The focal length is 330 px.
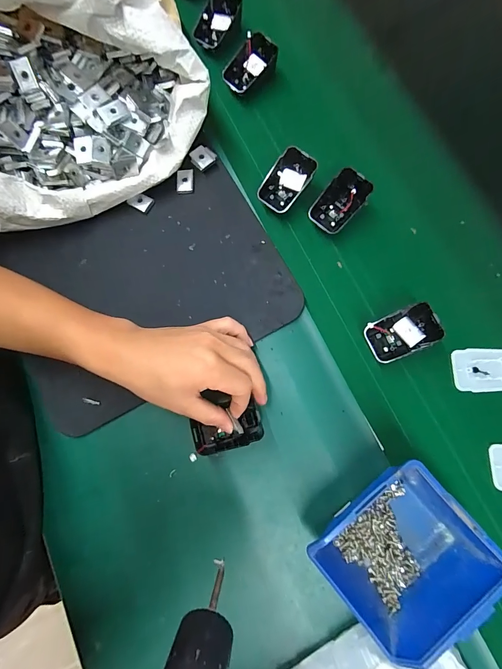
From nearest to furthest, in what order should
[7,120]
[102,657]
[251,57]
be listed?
[102,657]
[7,120]
[251,57]

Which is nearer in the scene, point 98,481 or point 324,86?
point 98,481

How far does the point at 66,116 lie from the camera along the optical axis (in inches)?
14.02

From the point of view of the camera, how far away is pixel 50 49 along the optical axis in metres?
0.351

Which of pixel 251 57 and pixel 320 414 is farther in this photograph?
pixel 251 57

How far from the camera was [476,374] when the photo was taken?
354 mm

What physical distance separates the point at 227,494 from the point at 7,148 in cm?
42.9

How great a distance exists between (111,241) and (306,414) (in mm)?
299

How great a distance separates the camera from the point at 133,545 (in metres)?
0.331

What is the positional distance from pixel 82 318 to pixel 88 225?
159 mm

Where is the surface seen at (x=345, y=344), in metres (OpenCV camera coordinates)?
(0.109, 0.011, 0.383)

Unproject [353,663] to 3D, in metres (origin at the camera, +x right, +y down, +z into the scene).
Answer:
(0.086, 0.276, 0.279)

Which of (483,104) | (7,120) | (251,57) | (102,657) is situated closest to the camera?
(102,657)

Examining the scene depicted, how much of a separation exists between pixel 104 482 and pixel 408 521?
0.304 m

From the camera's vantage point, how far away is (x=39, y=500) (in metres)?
0.346

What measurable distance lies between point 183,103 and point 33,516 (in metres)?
0.457

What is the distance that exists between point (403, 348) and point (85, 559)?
0.386m

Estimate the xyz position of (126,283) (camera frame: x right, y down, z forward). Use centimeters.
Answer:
(-14.3, -5.9, 38.3)

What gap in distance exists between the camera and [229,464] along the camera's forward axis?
34.5 centimetres

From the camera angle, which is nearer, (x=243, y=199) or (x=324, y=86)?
(x=243, y=199)

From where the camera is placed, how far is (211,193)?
40.0 centimetres

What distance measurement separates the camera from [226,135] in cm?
43.2

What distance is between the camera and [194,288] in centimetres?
37.7
